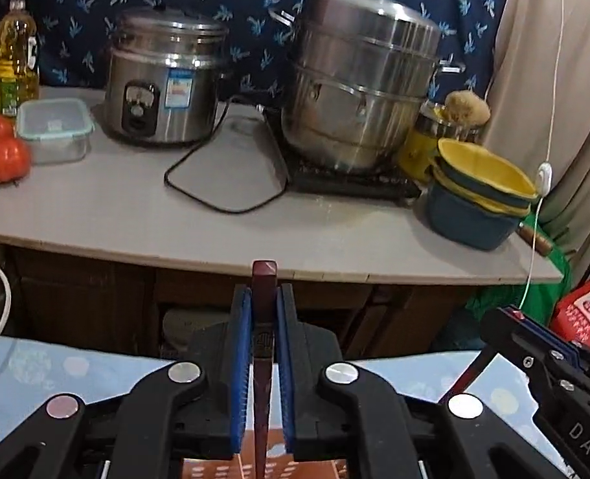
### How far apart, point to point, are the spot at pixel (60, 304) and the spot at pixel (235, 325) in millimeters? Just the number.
740

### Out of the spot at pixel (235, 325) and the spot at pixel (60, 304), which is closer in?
spot at pixel (235, 325)

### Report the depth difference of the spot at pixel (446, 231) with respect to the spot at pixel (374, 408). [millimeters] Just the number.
652

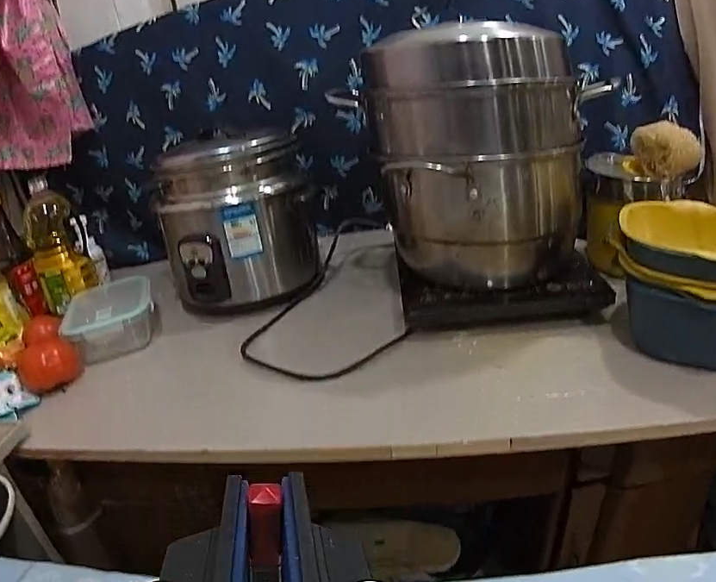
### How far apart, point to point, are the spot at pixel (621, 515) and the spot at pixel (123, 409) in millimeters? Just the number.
705

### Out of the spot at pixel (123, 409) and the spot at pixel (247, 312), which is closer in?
spot at pixel (123, 409)

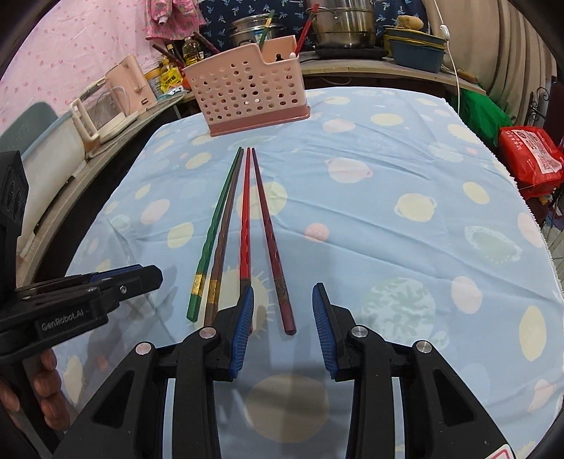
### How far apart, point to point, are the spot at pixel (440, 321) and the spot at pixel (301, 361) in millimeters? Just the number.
94

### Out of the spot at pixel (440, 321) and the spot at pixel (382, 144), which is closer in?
spot at pixel (440, 321)

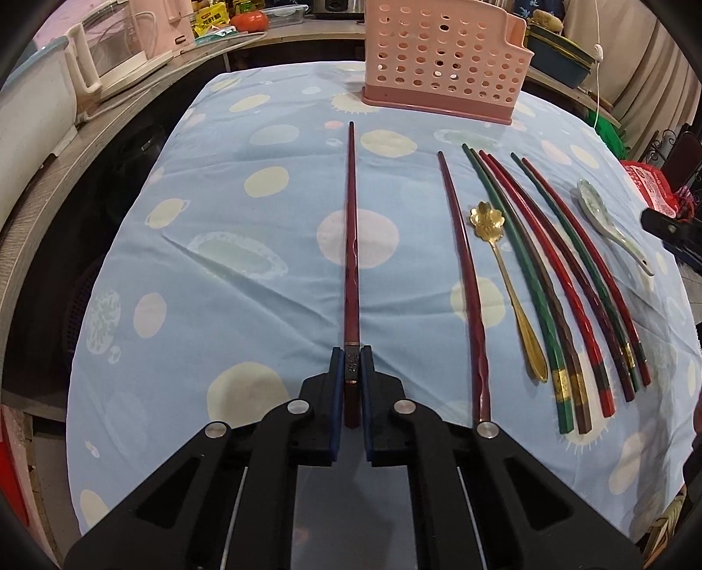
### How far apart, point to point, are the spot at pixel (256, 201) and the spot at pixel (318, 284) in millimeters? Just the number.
81

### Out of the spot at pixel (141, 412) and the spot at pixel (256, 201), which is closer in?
spot at pixel (141, 412)

